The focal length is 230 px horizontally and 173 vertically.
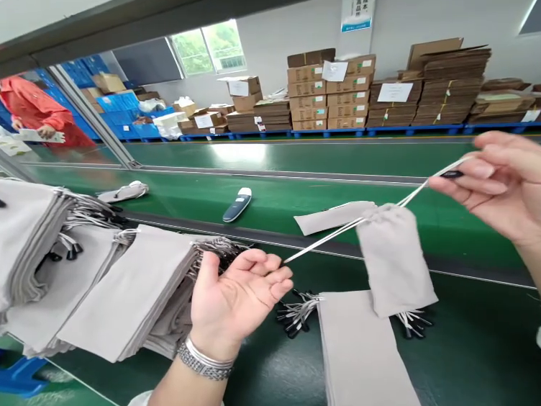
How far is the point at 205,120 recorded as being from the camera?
3.843 meters

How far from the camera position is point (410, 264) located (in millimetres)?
219

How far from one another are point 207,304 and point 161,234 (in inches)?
5.35

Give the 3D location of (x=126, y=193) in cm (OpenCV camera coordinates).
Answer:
(-46.8, -4.0, 75.7)

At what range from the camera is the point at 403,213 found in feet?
0.704

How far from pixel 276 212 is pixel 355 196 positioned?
0.214m

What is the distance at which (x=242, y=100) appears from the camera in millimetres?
3747

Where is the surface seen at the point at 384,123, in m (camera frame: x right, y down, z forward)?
(1.479, -1.348, 3.096)

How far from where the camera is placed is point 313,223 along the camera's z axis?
48.0cm

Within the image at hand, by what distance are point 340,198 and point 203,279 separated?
460 millimetres

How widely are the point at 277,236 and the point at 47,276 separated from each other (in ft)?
1.181

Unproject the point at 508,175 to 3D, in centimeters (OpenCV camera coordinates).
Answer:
(20.7, -3.1, 19.9)

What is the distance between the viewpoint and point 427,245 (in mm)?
397

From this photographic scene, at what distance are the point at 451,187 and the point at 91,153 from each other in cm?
255.7

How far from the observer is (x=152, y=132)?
4683 millimetres

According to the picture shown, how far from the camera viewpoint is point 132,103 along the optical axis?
4.685 metres

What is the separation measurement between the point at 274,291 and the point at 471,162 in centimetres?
24.6

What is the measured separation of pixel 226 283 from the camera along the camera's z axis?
0.798ft
